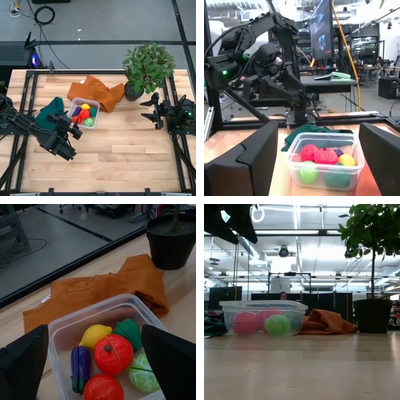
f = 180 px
Tell me the horizontal and vertical moves to align the end effector with the produce at pixel x=112, y=355. No need to be exact. Move 36 millimetres right and 96 millimetres down.
Looking down the gripper's axis, how far ahead of the tips is the produce at pixel x=112, y=355? No need to be exact. That'd be 111 millimetres.
